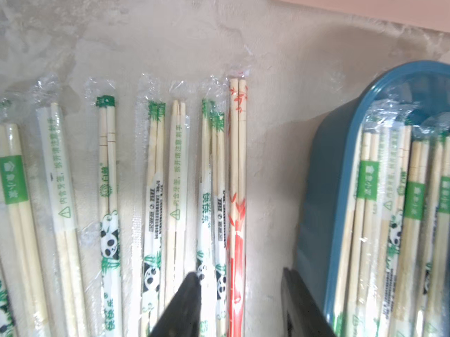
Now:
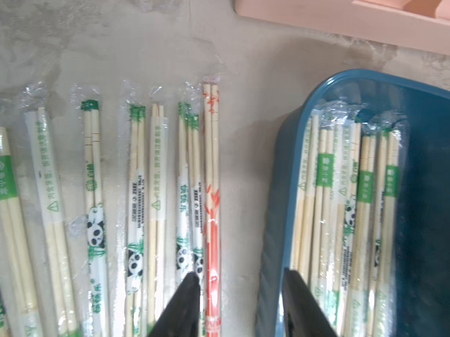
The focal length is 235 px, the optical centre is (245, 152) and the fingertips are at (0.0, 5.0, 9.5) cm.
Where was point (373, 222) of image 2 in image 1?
[423, 242]
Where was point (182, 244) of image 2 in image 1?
[203, 259]
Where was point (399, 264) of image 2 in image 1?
out of view
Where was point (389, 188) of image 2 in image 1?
[444, 203]
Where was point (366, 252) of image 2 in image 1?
[413, 276]
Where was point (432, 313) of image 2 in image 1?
out of view
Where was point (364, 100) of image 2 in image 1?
[416, 99]
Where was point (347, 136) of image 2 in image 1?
[394, 140]
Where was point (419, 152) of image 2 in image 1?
out of view
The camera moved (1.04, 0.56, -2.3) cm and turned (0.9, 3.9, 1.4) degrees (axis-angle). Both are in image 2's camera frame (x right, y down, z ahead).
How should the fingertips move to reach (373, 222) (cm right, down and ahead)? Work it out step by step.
Same point in image 1: (423, 242)
Lens distortion: small
Corrected for the turn = (423, 242) rotated by (-0.9, -3.9, -1.4) degrees = (402, 238)
Parallax in x = 402 − 373 = 29 px
Pixels from centre = 402 − 245 = 157 px
Depth = (focal length × move right − pixels from centre × move ahead) ÷ parallax = (235 × 1.04 − 157 × (-2.3)) ÷ 29 = (244.4 − (-361.1)) ÷ 29 = 605.5 ÷ 29 = 20.9 cm
Right of the camera ≈ 11.4 cm
Down from the camera ≈ 5.9 cm
From the fingertips = (right, down, depth) − fingertips = (11.4, 5.9, 20.9) − (0.0, 5.0, 9.5) = (11.4, 0.9, 11.4) cm
Between the fingers? no
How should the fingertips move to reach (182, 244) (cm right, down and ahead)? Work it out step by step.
Same point in image 1: (203, 259)
Lens distortion: small
Corrected for the turn = (203, 259) rotated by (-0.9, -3.9, -1.4) degrees = (189, 266)
Parallax in y = 266 − 244 = 22 px
Pixels from centre = 266 − 152 = 114 px
Depth = (focal length × move down − pixels from centre × move ahead) ÷ parallax = (235 × 0.56 − 114 × (-2.3)) ÷ 22 = (131.6 − (-262.2)) ÷ 22 = 393.8 ÷ 22 = 17.9 cm
Right of the camera ≈ -4.8 cm
Down from the camera ≈ 6.6 cm
From the fingertips = (right, down, depth) − fingertips = (-4.8, 6.6, 17.9) − (0.0, 5.0, 9.5) = (-4.8, 1.6, 8.4) cm
Between the fingers? no
